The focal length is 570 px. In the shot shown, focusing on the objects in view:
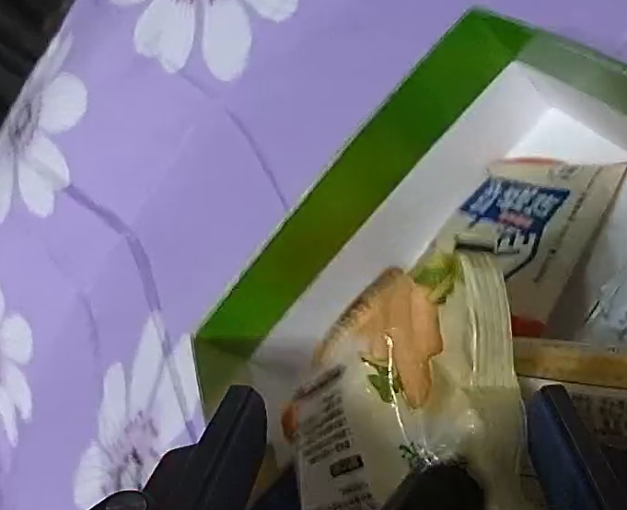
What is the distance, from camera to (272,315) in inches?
10.88

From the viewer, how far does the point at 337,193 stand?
250mm

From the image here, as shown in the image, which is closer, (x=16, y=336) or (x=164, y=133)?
(x=164, y=133)

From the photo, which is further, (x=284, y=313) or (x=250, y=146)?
(x=250, y=146)

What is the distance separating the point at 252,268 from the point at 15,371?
23.73 inches

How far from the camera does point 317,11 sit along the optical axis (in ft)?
1.618

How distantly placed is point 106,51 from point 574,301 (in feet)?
1.844

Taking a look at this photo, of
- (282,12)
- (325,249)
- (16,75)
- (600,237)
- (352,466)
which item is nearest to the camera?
(352,466)

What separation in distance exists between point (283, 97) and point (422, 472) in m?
0.420

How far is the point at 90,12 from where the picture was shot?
605 millimetres

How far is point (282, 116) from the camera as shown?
1.520ft

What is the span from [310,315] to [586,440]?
0.658 ft

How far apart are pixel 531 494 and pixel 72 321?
24.89 inches

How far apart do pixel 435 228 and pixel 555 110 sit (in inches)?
3.26

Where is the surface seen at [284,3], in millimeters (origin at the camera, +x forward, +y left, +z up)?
(519, 34, 245)

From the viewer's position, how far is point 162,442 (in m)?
0.397

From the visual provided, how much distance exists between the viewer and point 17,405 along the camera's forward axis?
2.294 ft

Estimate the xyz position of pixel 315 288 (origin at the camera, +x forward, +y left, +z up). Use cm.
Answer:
(27.4, -0.1, -1.6)

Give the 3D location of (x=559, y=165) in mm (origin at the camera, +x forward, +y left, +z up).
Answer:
(222, -103, 38)

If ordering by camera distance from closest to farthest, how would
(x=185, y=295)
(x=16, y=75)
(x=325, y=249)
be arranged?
(x=325, y=249) → (x=185, y=295) → (x=16, y=75)

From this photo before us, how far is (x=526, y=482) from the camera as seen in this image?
10.2 centimetres

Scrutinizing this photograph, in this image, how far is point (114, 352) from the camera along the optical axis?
0.532 metres

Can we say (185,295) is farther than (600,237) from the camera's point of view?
Yes
